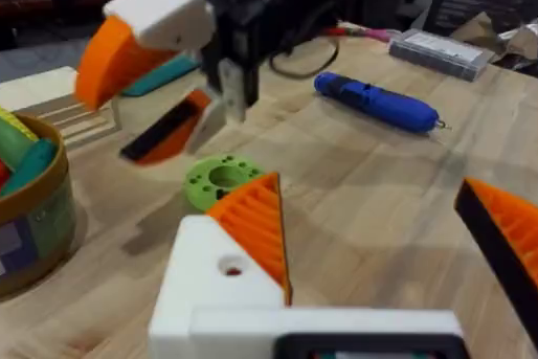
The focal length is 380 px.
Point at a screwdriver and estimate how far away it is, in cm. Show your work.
Position in the image: (375, 98)
Edges: (314, 82), (448, 127)
Apparent size = √((448 − 314)² + (127 − 82)²) = 141 px
Actual size ≈ 22.5 cm
Distance from the camera = focal length × actual size / apparent size = 380 × 22.5 / 141 = 60.6 cm
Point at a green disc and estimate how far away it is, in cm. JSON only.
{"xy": [224, 179], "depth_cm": 43.7}
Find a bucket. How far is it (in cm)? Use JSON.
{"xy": [14, 228], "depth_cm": 26.7}
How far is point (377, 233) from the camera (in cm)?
40.1
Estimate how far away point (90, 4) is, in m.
1.342
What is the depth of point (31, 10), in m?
1.215
